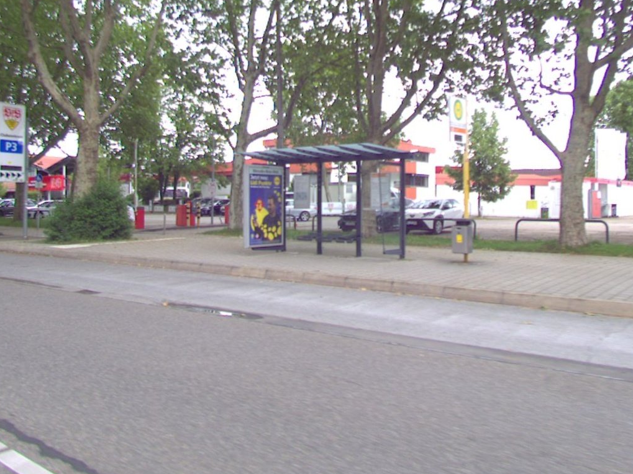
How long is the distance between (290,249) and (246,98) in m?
11.5

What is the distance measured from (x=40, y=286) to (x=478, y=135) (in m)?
33.9

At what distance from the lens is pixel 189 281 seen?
12.1 meters

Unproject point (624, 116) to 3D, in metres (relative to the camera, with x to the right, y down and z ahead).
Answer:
(8.28, -3.14, 16.38)

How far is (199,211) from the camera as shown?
3373cm

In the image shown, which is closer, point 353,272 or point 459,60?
point 353,272

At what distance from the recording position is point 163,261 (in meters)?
14.7

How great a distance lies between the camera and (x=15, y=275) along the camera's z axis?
13420 mm

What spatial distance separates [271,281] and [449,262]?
3.83 meters

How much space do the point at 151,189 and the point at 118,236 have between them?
50098 millimetres

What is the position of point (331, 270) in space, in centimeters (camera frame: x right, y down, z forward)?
(28, 63, 1241)

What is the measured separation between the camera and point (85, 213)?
67.4ft

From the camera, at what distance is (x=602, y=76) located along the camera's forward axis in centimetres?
1855

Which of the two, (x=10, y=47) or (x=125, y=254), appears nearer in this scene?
(x=125, y=254)

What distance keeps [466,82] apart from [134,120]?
19760 millimetres

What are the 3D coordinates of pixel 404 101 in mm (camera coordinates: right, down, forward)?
(3168, -4749, 21998)

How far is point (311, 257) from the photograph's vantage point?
14.6m

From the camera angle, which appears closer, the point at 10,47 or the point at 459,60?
the point at 459,60

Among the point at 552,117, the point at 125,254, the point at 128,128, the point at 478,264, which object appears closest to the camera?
the point at 478,264

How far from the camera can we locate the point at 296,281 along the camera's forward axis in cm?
1213

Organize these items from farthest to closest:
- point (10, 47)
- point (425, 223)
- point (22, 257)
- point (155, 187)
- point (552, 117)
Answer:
point (155, 187)
point (10, 47)
point (425, 223)
point (552, 117)
point (22, 257)

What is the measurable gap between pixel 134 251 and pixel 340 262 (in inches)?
256

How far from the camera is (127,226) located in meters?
21.8
